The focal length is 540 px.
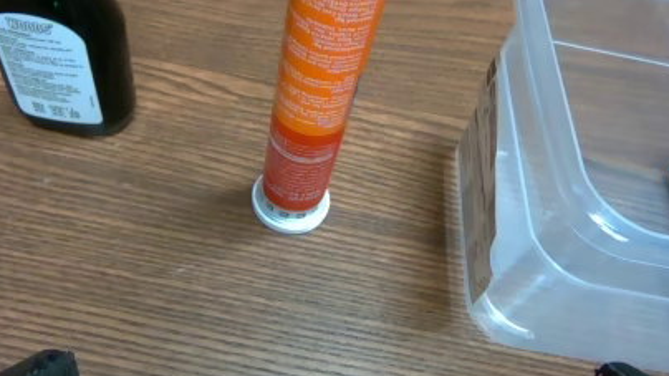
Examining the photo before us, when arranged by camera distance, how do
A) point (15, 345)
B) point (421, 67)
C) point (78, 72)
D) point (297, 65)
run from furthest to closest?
1. point (421, 67)
2. point (78, 72)
3. point (15, 345)
4. point (297, 65)

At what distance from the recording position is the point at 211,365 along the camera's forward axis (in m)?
0.20

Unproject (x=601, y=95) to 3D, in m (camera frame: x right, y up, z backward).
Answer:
(0.128, 0.044, -0.256)

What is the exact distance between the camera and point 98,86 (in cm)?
21.9

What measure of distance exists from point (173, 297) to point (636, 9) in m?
0.21

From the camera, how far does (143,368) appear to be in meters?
0.19

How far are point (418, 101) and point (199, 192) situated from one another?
5.19 inches

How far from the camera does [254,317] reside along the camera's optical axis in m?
0.21

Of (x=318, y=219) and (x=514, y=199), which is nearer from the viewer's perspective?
(x=514, y=199)

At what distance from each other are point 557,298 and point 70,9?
19.5 cm

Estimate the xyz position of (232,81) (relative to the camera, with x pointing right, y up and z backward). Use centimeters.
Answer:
(-5.3, 5.5, -28.1)

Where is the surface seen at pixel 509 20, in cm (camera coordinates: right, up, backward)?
(11.7, 11.2, -36.1)

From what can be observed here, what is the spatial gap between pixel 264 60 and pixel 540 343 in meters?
0.20

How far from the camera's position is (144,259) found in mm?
216

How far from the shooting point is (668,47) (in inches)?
8.92

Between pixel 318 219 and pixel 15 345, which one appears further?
pixel 318 219

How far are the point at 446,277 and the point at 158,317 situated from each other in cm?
12.1

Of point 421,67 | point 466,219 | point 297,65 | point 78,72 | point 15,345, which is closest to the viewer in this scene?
point 297,65

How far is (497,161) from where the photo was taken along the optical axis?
0.20m

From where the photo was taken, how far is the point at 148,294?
20.8 cm

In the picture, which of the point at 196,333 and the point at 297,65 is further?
the point at 196,333

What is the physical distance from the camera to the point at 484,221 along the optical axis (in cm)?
20.9
